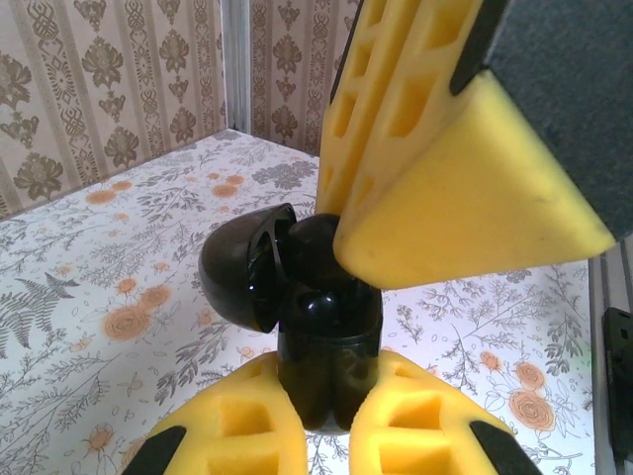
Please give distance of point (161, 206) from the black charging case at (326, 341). 22.0 inches
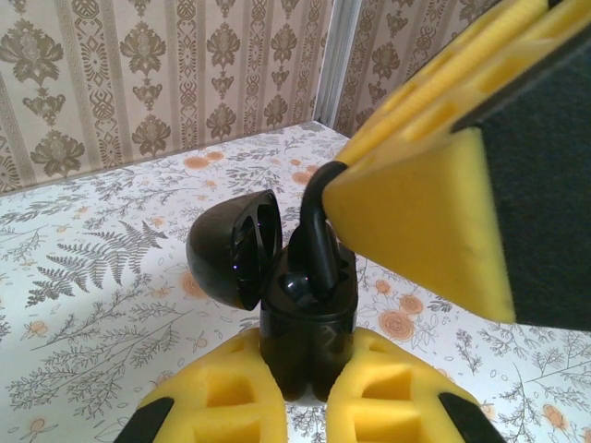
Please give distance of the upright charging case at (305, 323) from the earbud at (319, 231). 0.8 inches
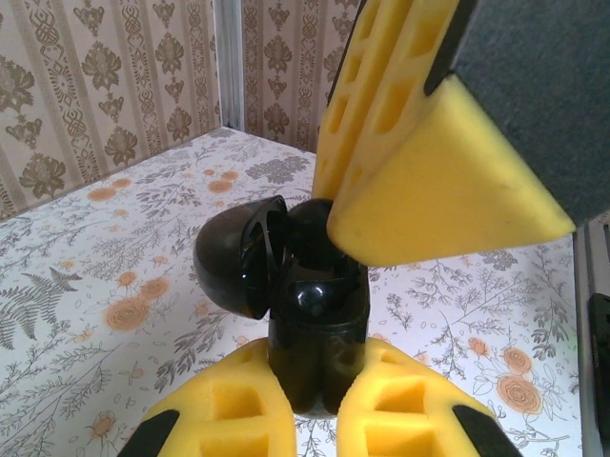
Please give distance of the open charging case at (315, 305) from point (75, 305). 16.2 inches
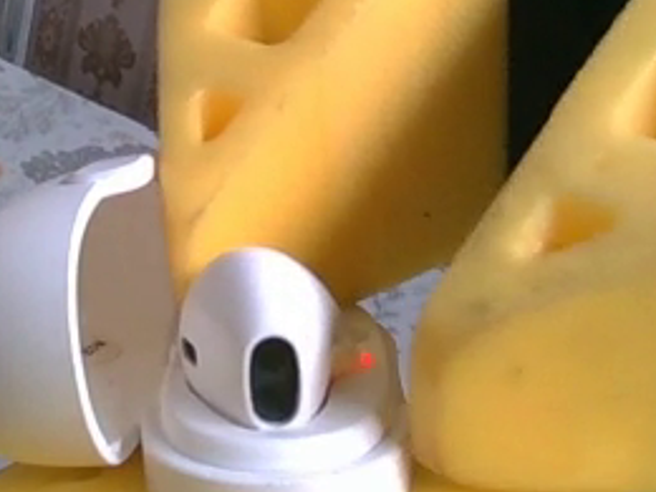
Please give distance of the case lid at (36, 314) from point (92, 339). 0.3 inches
